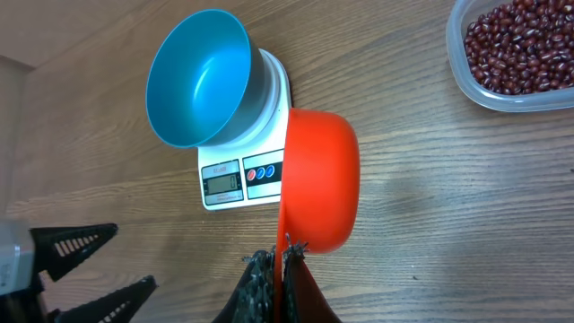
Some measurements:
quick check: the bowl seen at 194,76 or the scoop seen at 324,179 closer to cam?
the scoop
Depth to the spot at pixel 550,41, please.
23.0 centimetres
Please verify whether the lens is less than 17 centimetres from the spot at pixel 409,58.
no
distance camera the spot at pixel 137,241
49.3 centimetres
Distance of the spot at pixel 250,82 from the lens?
30.2 centimetres
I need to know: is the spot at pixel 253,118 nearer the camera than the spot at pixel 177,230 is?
yes
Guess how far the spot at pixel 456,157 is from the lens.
28.7 centimetres
